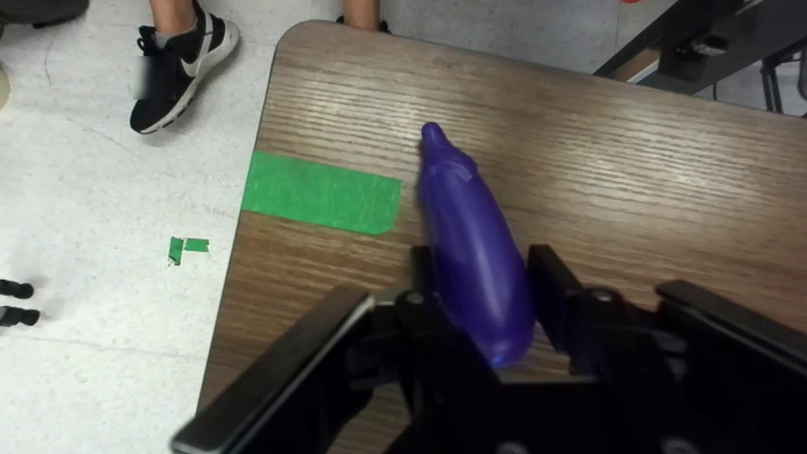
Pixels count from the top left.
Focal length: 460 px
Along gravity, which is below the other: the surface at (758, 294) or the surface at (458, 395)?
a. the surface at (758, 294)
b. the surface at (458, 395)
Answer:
a
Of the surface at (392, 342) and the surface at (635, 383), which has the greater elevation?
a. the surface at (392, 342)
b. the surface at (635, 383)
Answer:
b
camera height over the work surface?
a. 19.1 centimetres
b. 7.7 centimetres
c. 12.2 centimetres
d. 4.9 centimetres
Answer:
a
